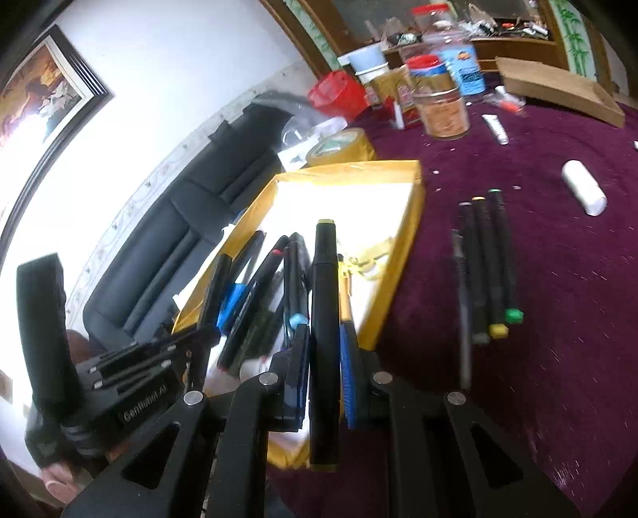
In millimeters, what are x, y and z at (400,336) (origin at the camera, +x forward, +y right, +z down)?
(185, 64, 54)

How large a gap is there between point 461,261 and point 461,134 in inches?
9.75

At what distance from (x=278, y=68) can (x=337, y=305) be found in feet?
6.030

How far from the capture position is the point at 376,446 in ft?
0.461

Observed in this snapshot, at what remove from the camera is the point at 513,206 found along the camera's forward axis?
0.631 feet

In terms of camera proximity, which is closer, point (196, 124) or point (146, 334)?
point (146, 334)

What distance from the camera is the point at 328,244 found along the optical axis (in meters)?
0.161

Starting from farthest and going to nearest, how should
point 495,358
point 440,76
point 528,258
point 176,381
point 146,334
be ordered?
point 146,334 > point 440,76 > point 528,258 > point 495,358 > point 176,381

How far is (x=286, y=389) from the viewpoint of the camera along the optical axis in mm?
80

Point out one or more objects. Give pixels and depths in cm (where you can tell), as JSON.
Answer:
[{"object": "white cylinder", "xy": [583, 192]}, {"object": "green cap", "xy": [513, 316], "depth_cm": 13.4}, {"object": "grey cap", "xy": [480, 338], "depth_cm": 14.1}, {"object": "yellow cap", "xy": [499, 331], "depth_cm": 13.6}]

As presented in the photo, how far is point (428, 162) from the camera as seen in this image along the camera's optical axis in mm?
297

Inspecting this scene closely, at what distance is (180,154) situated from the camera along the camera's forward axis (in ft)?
3.573

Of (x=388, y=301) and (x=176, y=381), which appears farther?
(x=388, y=301)

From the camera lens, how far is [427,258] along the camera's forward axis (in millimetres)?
215

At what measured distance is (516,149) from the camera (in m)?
0.228

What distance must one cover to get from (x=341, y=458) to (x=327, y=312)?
0.121 m

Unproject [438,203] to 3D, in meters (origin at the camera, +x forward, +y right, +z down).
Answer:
(0.247, 0.132, -0.074)

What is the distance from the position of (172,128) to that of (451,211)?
1435 mm
